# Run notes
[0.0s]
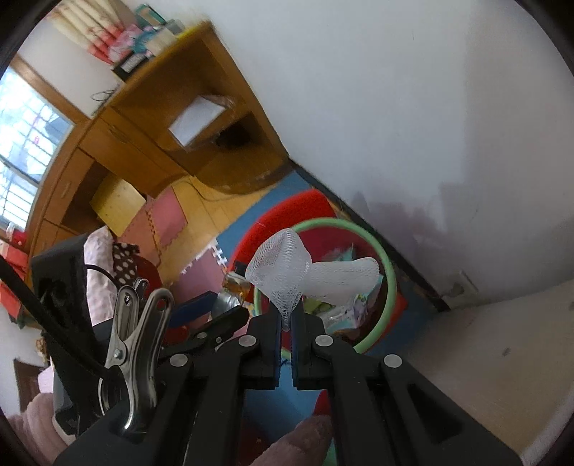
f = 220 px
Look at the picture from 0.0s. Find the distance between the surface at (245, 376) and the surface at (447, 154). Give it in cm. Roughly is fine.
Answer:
32
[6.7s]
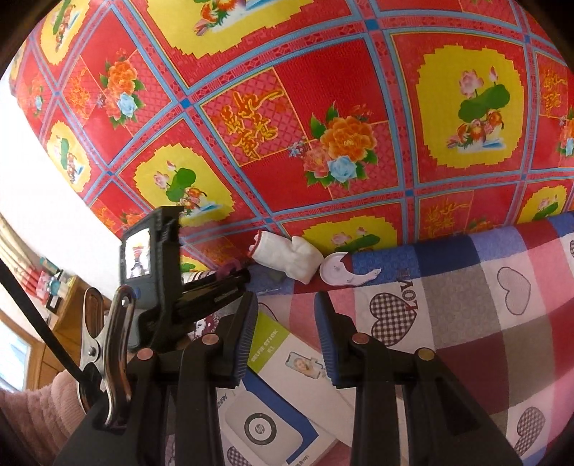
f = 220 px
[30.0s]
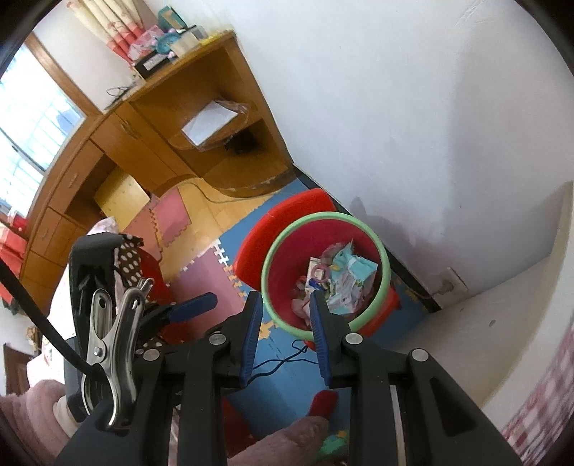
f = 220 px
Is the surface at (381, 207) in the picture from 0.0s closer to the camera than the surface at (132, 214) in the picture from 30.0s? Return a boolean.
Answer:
true
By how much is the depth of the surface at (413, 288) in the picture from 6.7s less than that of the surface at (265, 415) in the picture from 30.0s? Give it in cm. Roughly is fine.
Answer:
50
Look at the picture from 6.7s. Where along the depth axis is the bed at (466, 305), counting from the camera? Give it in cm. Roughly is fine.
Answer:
16
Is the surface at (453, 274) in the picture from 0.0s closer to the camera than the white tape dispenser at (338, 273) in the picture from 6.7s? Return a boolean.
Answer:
false
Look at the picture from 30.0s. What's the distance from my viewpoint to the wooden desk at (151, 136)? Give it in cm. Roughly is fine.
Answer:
91
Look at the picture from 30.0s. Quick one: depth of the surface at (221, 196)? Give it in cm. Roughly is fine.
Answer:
125
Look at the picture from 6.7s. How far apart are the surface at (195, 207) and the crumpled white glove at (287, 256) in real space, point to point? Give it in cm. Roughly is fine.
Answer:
12
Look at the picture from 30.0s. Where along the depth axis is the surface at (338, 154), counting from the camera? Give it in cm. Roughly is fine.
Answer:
57
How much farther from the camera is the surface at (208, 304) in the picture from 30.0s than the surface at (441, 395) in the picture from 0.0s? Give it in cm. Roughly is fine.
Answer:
17
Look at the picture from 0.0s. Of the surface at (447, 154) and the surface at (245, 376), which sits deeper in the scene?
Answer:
surface at (447, 154)
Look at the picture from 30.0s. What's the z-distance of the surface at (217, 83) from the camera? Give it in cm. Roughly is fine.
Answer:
79
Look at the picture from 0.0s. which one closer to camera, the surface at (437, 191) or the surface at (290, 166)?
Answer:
surface at (437, 191)
